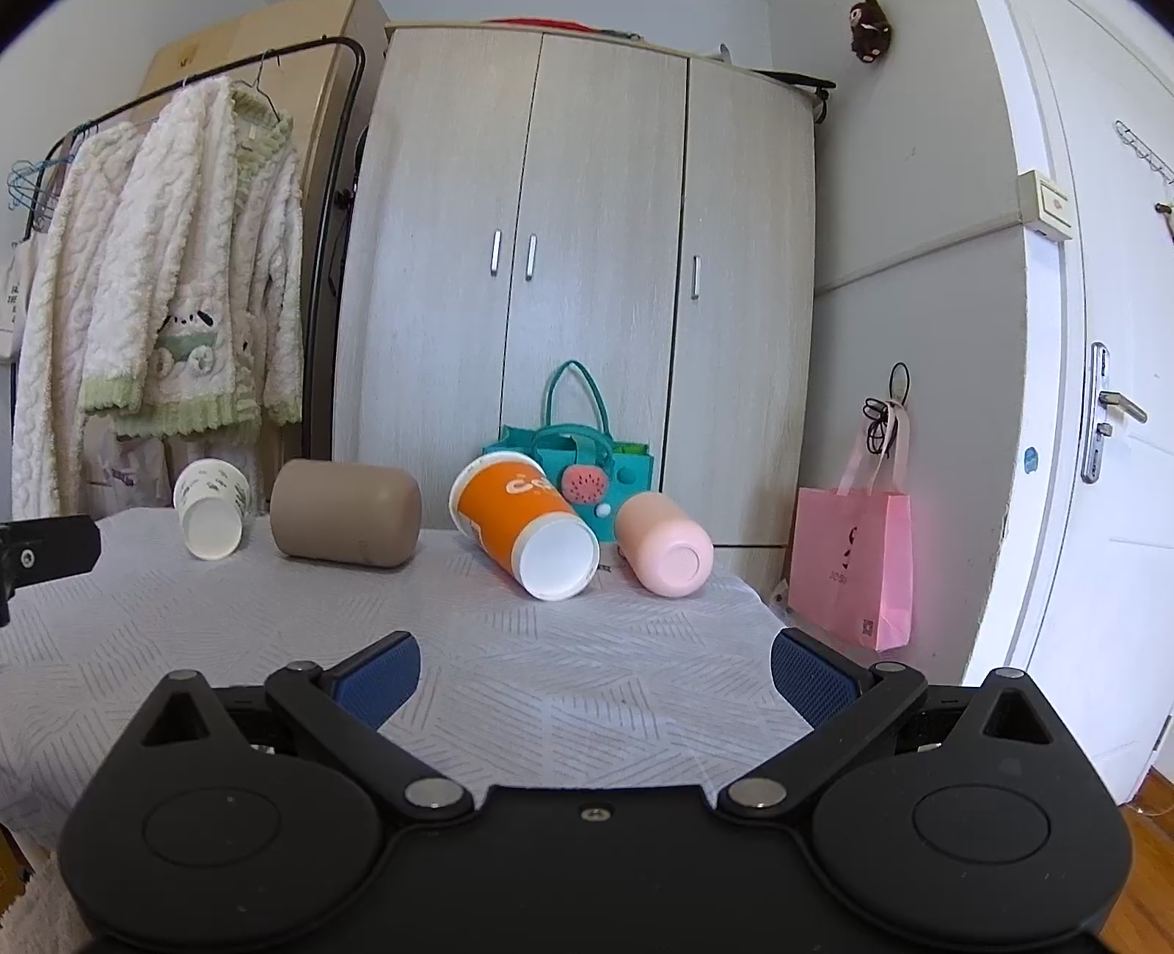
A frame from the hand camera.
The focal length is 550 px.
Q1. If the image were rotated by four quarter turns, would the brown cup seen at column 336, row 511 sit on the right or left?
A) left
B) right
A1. A) left

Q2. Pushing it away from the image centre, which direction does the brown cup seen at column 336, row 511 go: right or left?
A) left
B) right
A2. A) left

